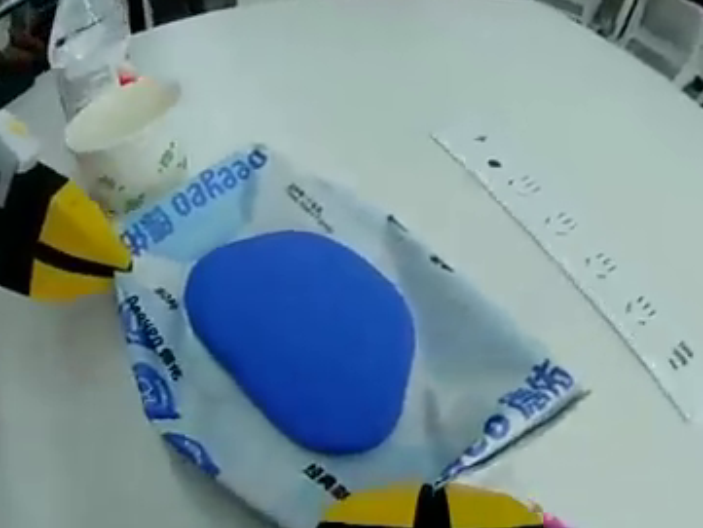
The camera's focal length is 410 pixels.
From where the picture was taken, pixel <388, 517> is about 83 millimeters away.
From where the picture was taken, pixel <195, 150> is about 296 millimeters away.
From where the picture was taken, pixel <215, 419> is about 157 millimeters away.
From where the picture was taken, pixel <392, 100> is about 358 millimeters away.
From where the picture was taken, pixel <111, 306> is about 215 millimeters away.
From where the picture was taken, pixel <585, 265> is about 243 millimeters away.
